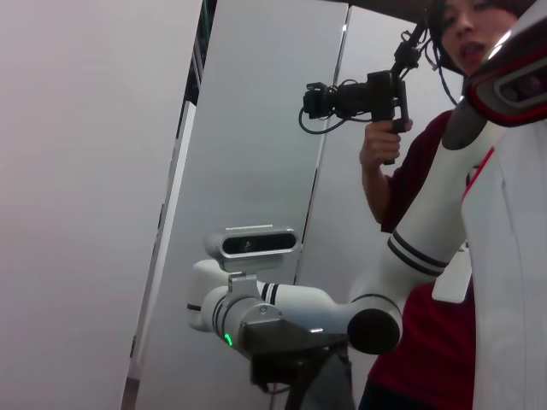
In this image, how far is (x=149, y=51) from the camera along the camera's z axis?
911mm

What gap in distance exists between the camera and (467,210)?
458mm

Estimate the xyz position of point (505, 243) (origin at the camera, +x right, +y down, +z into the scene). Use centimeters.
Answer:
(17.6, 2.7, 39.0)

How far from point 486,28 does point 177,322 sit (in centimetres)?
111.0

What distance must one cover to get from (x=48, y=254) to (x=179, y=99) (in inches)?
13.70

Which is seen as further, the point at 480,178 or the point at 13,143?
the point at 13,143

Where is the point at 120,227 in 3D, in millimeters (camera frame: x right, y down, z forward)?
(-255, 35, 906)

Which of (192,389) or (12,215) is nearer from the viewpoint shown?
(12,215)

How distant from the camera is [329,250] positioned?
1.560 m

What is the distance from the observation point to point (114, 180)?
903mm

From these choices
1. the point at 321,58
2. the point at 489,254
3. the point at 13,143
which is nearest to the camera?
the point at 489,254

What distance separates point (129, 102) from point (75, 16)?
167 mm

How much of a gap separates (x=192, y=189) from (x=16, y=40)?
72.4cm

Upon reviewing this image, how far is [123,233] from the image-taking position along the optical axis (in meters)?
0.907

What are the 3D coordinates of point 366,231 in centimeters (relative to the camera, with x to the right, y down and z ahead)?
(29.6, 7.3, 156.5)

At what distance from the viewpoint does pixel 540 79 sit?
1.009 ft

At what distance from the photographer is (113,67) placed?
2.954 feet

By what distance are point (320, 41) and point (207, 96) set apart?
0.367 meters

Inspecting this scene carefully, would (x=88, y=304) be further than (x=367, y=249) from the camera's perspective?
No

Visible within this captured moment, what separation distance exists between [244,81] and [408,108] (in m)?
0.498

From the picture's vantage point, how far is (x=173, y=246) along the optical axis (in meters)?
1.539

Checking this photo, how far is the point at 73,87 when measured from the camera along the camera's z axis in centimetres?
89.0

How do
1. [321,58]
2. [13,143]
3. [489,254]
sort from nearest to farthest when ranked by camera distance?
[489,254], [13,143], [321,58]
